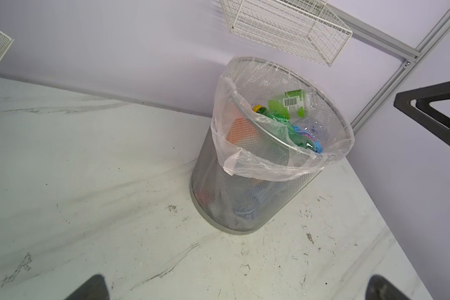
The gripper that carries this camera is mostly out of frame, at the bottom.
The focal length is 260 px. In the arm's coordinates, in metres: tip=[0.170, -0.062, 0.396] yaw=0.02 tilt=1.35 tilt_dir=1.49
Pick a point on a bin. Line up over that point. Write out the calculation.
Bin: pixel (252, 171)
Spot straight below the gripper: below the picture
Gap right in the picture ≈ 0.097 m
Gap up in the picture ≈ 0.236 m
Picture right, in the arm's axes = (cos(yaw), sin(yaw)) = (cos(0.02), sin(0.02)) = (1.000, 0.020)
Picture up, in the arm's axes = (-sin(yaw), cos(yaw)) = (-0.020, 1.000)
Move = gap right × picture right + gap up × picture up = 0.097 × (1.000, 0.020) + 0.236 × (-0.020, 1.000) = (0.092, 0.238) m
Target = tip + move = (0.170, -0.062) + (0.092, 0.238) = (0.262, 0.176) m
Length of the move = √(0.092² + 0.238²) = 0.255 m
Lined up to begin with (within 0.02 m)? 0.255 ≥ 0.02, so no
